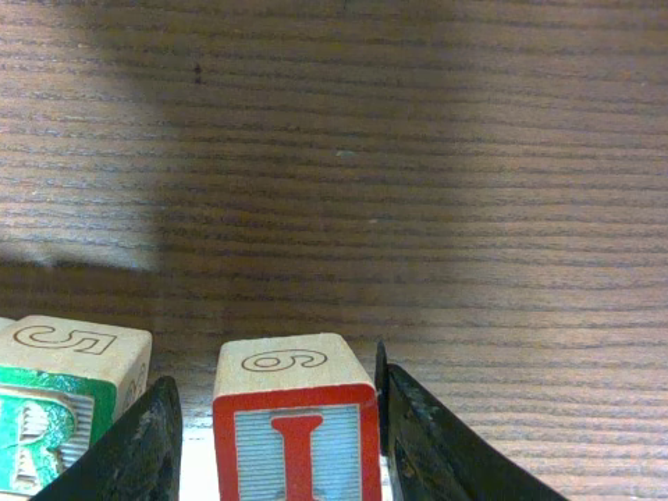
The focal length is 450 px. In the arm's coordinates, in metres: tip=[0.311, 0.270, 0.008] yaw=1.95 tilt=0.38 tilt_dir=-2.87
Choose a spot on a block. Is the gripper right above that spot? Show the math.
Block: at (294, 402)
Going straight down, the gripper lands at: (268, 414)
Error right in the picture ≈ 0.003 m
Error up in the picture ≈ 0.008 m
Picture right, in the arm's axes = (cos(yaw), sin(yaw)) = (cos(1.95), sin(1.95)) = (-0.370, 0.929)
Picture up, in the arm's axes = (-sin(yaw), cos(yaw)) = (-0.929, -0.370)
Move = error right × picture right + error up × picture up = 0.003 × (-0.370, 0.929) + 0.008 × (-0.929, -0.370) = (-0.009, 0.000) m
Goal = tip + move = (0.311, 0.270) + (-0.009, 0.000) = (0.302, 0.270) m
Distance to move = √((-0.009)² + 0.000²) = 0.009 m
Lined up (within 0.02 m)? 0.009 < 0.02, so yes
